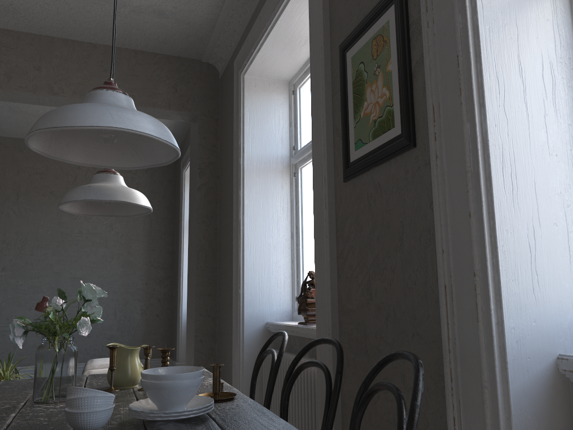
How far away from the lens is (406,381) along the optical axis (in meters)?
1.61

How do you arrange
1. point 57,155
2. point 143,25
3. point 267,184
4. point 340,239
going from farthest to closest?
point 143,25 > point 267,184 > point 340,239 > point 57,155

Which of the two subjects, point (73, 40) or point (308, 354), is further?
point (73, 40)

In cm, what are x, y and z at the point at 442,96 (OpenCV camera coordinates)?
(39, -35, 145)

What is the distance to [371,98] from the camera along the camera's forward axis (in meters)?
1.90

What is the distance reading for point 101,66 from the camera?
4.32 metres

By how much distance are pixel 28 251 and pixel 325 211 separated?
19.0 ft

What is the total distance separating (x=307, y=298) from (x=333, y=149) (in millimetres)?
1114

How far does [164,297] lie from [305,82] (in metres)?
4.46

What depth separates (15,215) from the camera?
21.5 feet

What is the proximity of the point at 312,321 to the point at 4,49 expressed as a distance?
3367 mm

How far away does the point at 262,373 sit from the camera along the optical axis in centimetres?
349

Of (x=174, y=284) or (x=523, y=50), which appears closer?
(x=523, y=50)

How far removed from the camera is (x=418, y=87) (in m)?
1.62

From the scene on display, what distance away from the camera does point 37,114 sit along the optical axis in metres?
5.92

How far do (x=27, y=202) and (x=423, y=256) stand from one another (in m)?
6.56

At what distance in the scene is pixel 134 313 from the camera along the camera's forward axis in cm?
692

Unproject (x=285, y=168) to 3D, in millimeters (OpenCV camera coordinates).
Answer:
(-176, -360, 3815)

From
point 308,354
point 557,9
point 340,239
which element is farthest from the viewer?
point 308,354

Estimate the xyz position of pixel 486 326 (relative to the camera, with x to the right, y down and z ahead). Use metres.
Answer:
(0.45, 0.28, 1.25)

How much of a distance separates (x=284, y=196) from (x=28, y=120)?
4.15 meters

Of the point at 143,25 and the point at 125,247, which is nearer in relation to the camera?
the point at 143,25

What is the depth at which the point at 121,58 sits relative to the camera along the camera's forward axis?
4393mm
